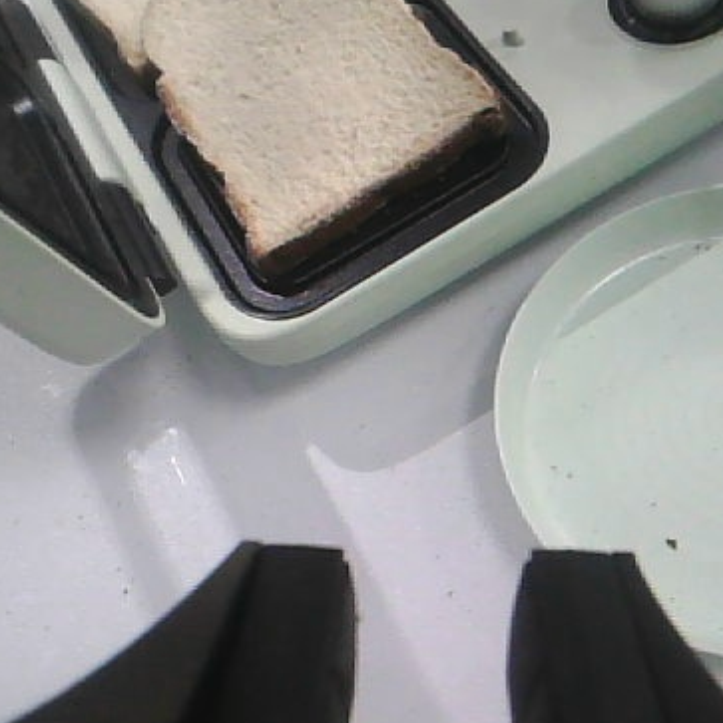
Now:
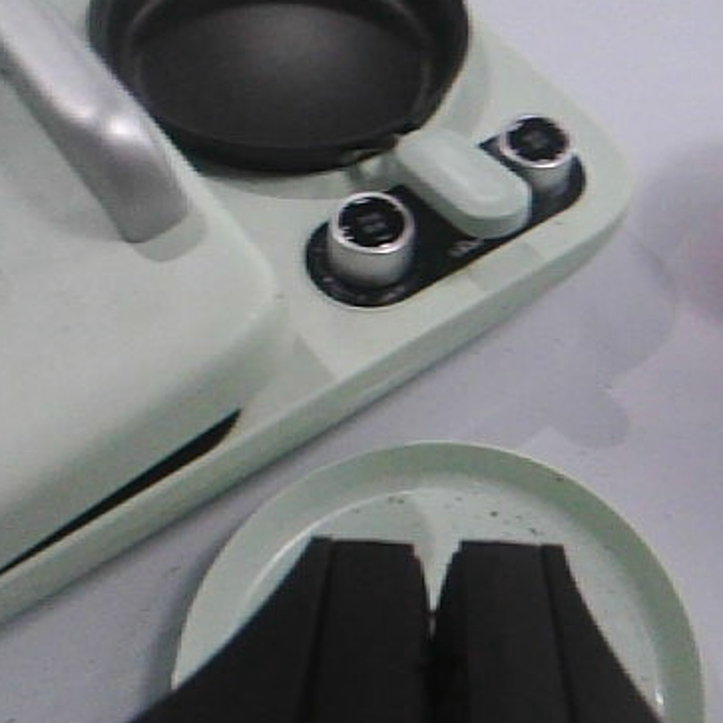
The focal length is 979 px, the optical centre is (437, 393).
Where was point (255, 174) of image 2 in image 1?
out of view
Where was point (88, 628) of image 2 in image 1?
[415, 360]
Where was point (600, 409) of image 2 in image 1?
out of view
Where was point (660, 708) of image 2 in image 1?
out of view
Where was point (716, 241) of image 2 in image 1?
out of view
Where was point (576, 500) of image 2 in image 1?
out of view
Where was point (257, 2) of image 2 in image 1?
out of view
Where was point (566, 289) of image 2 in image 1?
out of view
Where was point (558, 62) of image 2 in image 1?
out of view
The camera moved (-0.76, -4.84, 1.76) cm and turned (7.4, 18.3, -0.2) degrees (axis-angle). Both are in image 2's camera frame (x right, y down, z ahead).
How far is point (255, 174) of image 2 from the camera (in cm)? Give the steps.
In image 1: out of view, so can't triangulate
Depth ≈ 41.4 cm
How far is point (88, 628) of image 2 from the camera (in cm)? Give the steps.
In image 1: (415, 360)
Lens distortion: small
Corrected for the turn = (415, 360) rotated by (-7.4, -18.3, 0.2) degrees = (87, 489)
Parallax in y = 489 - 628 = -139 px
Pixels from centre = 489 - 393 = 96 px
Depth = (focal length · move down - pixels from centre · move ahead) / parallax = (979 · (-4.84) - 96 · 1.76) / (-139) = (-4738.36 - 168.96) / (-139) = -4907.32 / (-139) = 35.3 cm
